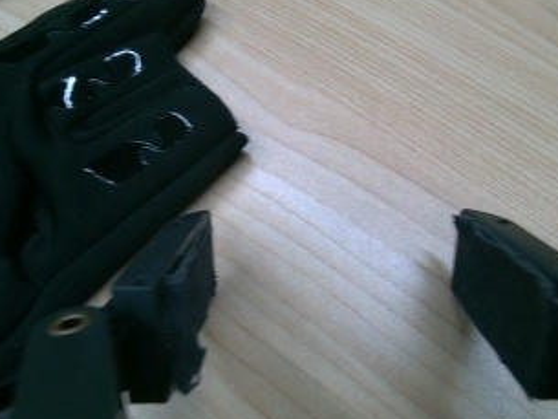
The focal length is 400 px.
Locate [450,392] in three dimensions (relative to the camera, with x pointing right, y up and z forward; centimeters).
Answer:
(4.4, -4.7, 10.0)

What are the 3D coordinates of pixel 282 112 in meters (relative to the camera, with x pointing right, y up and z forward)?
(0.001, 0.034, 0.138)

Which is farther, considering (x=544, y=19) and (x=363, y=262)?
(x=544, y=19)

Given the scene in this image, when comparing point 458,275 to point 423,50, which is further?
point 423,50

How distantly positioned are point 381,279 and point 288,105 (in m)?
0.068

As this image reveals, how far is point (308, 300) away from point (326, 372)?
0.062 ft

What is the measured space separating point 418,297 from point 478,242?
0.035 metres

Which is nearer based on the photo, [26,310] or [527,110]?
[26,310]

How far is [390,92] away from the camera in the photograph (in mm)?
141

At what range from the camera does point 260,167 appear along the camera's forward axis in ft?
0.420

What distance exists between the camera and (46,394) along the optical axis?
0.162 ft

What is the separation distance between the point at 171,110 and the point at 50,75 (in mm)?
43

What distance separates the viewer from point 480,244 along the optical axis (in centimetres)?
7.9

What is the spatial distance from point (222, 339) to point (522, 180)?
0.105 metres

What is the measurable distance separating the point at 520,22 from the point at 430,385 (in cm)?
14.8

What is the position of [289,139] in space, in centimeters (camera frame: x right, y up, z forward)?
(0.4, 2.3, 13.2)

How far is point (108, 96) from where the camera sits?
12.9 cm

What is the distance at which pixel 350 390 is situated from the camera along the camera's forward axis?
101 mm

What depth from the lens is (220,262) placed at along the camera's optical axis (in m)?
0.114

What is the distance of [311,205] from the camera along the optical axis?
0.397 feet

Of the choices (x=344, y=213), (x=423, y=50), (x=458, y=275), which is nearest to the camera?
(x=458, y=275)

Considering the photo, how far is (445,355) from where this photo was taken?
104 mm

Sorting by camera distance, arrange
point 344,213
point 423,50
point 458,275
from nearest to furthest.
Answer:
point 458,275 < point 344,213 < point 423,50
